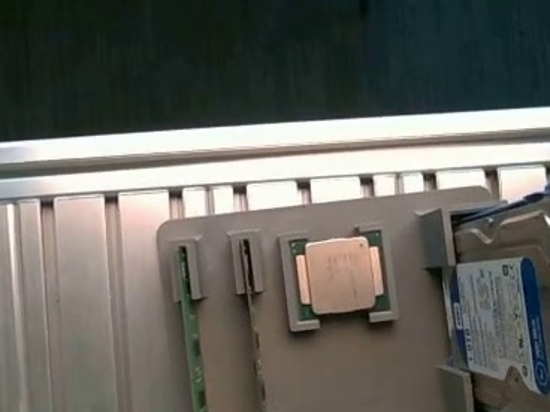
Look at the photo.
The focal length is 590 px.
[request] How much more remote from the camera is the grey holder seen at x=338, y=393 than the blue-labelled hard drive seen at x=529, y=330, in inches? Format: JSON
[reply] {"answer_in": 3.7}
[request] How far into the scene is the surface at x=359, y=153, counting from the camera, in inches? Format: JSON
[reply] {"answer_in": 14.9}
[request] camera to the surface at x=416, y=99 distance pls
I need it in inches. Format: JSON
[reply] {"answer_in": 51.0}
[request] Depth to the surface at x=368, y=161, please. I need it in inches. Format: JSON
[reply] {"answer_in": 14.9}
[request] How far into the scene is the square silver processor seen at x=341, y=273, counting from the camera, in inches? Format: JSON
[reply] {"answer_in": 13.5}
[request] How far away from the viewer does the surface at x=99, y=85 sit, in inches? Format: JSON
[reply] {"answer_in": 49.2}
